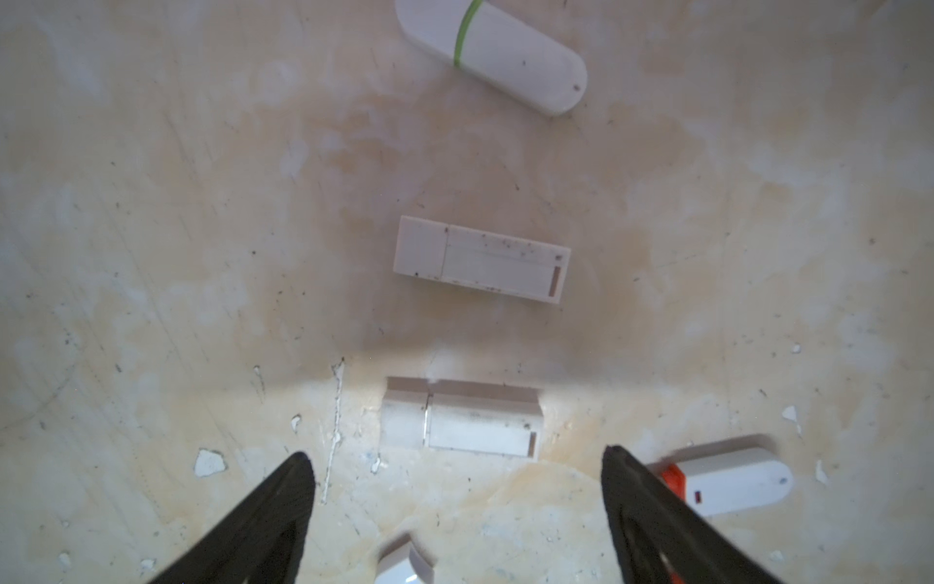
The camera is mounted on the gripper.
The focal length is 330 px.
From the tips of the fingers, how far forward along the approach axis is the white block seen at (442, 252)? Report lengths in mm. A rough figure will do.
38 mm
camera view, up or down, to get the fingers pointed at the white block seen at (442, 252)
up
